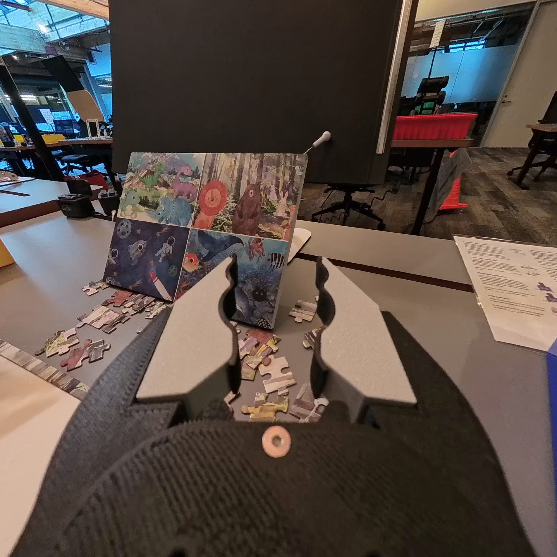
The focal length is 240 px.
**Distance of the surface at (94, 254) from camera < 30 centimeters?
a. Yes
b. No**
b

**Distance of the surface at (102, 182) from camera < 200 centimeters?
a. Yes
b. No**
b

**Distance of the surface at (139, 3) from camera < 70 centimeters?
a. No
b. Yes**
b

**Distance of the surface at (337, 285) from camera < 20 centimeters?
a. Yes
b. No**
a

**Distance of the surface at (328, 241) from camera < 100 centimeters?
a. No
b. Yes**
b

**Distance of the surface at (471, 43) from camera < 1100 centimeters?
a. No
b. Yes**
b

